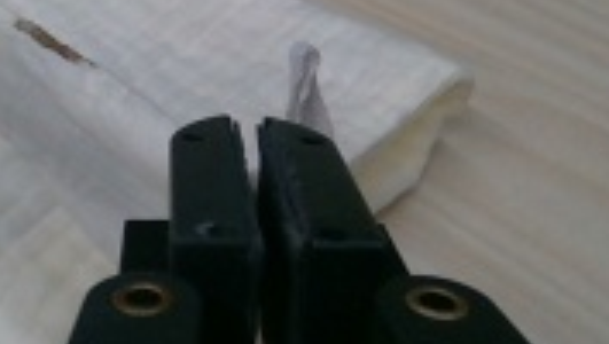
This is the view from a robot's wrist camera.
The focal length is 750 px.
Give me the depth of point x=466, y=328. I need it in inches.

3 in

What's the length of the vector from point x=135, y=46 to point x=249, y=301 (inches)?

5 in

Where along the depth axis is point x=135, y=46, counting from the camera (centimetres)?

20 cm

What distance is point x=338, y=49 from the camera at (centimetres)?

19 cm

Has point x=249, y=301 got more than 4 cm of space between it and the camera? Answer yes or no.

yes

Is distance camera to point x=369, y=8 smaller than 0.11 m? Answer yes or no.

no

